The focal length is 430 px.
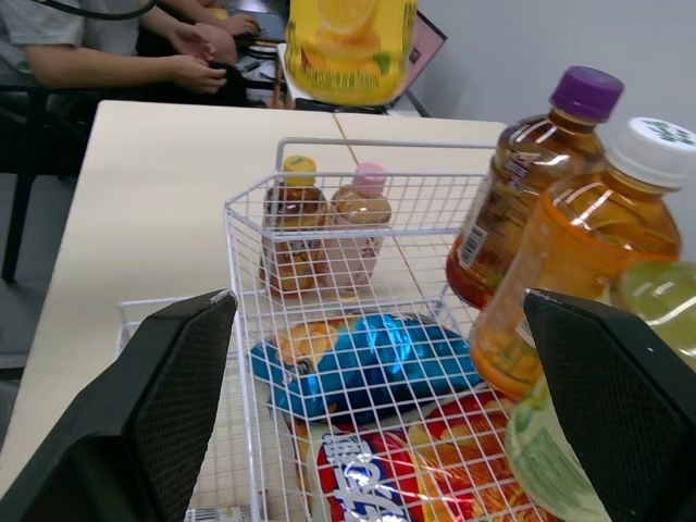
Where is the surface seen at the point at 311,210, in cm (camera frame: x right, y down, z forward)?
(-3.5, -4.8, 38.8)

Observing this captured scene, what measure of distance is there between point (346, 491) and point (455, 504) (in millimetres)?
64

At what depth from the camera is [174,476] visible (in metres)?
0.068

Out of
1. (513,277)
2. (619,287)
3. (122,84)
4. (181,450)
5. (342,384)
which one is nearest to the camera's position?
(181,450)

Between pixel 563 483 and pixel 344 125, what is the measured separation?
0.672 m

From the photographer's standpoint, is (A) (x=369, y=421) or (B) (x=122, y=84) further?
(B) (x=122, y=84)

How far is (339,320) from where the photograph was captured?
326mm

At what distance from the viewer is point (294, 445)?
294 mm

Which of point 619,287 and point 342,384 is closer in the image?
point 619,287

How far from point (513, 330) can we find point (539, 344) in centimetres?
12.9

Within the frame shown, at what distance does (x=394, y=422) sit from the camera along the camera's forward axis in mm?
296

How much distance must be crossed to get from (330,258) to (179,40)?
1003mm

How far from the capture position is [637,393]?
0.064 metres

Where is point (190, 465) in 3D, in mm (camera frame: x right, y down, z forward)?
(-28, 36, 74)

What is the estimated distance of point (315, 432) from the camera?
285mm

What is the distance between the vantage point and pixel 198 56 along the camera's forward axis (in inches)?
45.36

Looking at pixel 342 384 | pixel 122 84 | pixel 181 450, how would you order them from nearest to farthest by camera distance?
pixel 181 450, pixel 342 384, pixel 122 84

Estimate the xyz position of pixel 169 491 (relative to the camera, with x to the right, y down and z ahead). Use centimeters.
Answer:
(-2.8, 3.6, 6.6)

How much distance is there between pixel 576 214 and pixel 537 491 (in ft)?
0.407

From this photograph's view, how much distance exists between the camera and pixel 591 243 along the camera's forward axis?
17.2 centimetres

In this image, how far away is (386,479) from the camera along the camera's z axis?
255 mm

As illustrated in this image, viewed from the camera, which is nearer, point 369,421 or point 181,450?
point 181,450

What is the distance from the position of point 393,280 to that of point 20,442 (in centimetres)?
36.5
